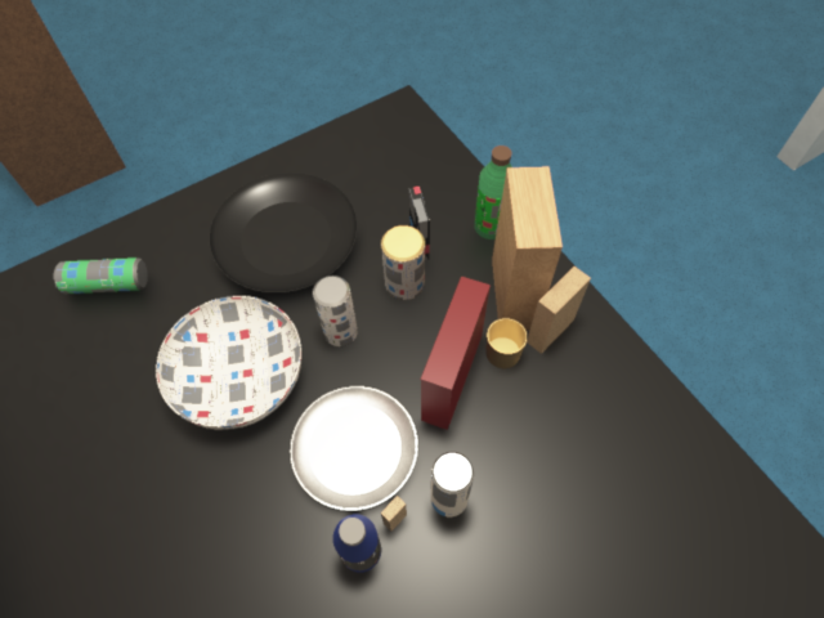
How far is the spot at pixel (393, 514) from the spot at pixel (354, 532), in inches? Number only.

3

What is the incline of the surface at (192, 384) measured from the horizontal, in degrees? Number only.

28

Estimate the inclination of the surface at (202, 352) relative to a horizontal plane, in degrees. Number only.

28

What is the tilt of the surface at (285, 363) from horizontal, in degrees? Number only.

31

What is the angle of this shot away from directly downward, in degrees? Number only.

30

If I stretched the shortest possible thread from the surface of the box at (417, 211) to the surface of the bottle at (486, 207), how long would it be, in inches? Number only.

4

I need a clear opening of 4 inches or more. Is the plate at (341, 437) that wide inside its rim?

yes

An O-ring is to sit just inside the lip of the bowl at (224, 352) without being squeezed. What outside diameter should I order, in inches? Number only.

8

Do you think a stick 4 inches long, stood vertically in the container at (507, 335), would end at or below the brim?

no

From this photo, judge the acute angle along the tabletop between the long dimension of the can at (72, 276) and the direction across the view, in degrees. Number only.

3

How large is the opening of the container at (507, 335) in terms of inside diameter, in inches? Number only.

2

